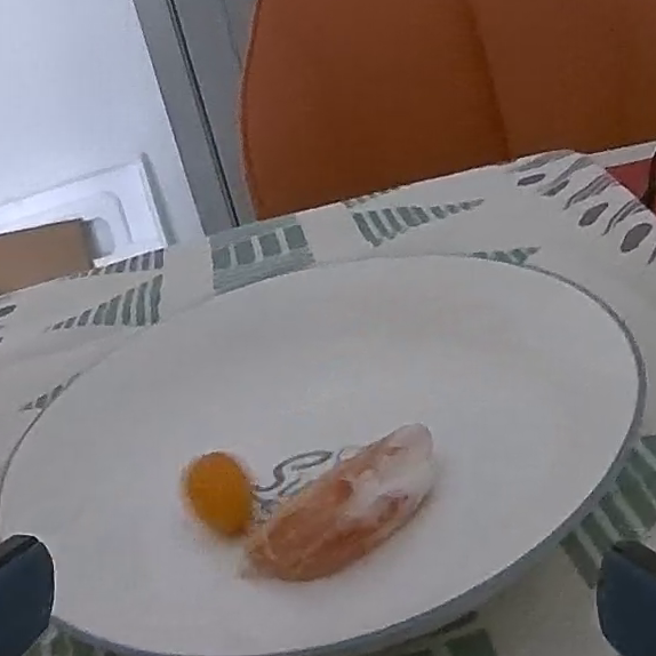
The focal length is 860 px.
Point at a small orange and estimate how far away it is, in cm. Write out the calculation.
Pixel: (216, 490)
Endpoints: (218, 453), (218, 533)
Size in pixels = 533 − 453 = 80 px
Physical size ≈ 2.6 cm
Distance = focal length × physical size ÷ size in pixels = 860 × 2.6 ÷ 80 = 27.9 cm
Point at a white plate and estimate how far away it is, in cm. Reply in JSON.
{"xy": [293, 372], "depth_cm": 33.3}
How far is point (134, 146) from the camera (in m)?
1.692
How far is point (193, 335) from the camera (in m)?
0.343
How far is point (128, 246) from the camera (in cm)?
175.0
